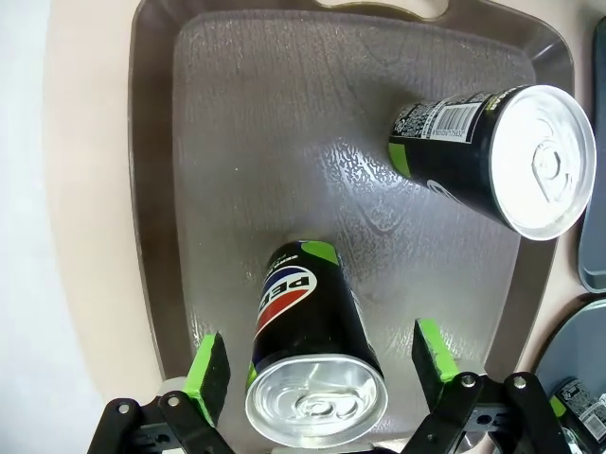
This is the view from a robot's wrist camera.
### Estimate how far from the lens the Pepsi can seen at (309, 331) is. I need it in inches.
4.8 inches

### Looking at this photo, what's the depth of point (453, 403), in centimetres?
8.1 centimetres

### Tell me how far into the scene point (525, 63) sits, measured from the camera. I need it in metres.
0.185 metres

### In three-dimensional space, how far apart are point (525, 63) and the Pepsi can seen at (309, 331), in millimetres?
231 millimetres

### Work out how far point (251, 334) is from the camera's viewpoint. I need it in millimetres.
243 millimetres

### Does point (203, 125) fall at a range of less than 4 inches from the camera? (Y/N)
N

